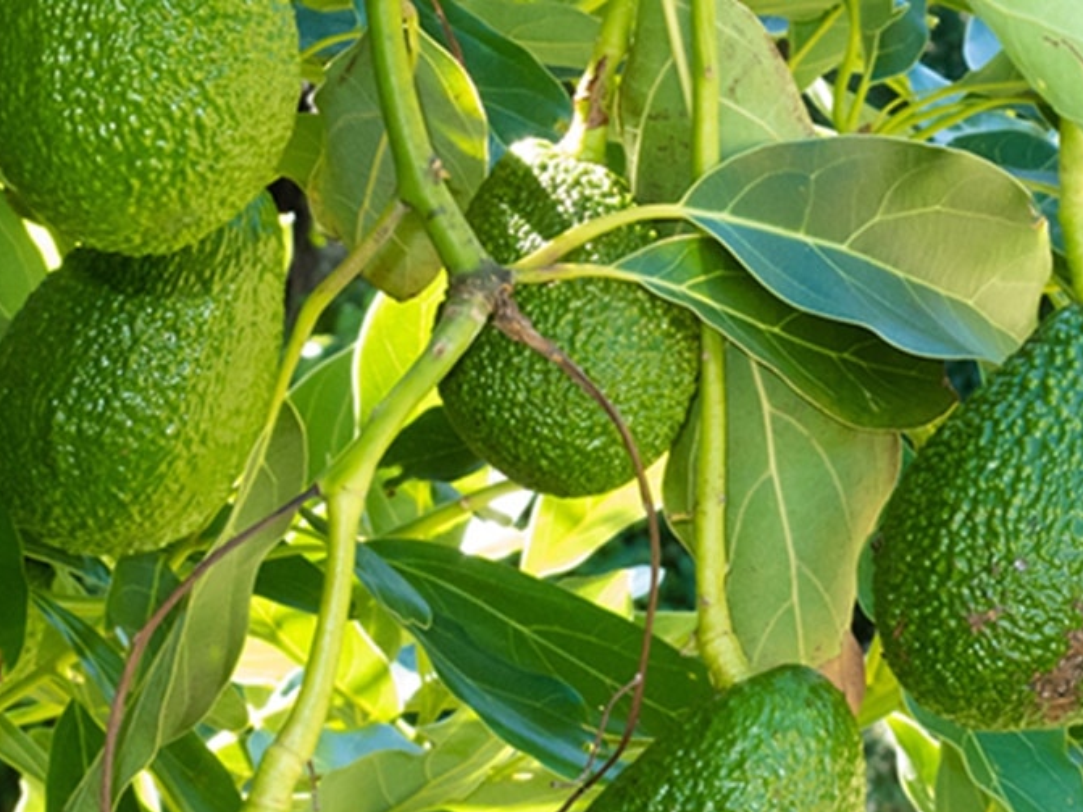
From the viewpoint of this photo, the brown twig at column 638, row 682 is 71 cm away.
The photo places the glossy leaf at column 886, row 241 at a depth of 74 cm.
From where the picture was taken, pixel column 701, row 407 is about 75 cm away.
The depth of the sunlit leaf at column 796, row 339 is 74 cm.
The sunlit leaf at column 796, row 339 and the glossy leaf at column 886, row 241 sit about 3 cm from each other.
The depth of pixel column 284, row 459 is 77 cm.
The distance between the lens and pixel column 50, row 415 is 77 cm.
